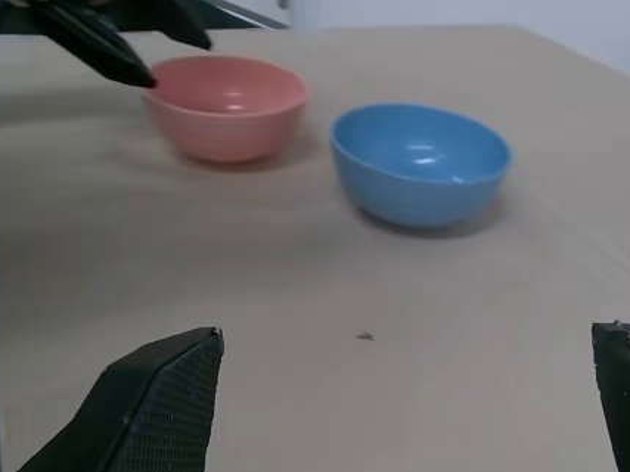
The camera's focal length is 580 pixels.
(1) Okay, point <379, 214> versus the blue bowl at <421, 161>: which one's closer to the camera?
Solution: point <379, 214>
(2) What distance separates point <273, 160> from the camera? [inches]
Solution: 18
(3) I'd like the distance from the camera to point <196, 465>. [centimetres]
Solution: 9
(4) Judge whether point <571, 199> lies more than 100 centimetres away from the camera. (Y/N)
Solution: N
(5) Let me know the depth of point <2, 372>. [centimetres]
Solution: 28
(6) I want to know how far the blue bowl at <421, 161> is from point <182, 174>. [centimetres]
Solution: 18
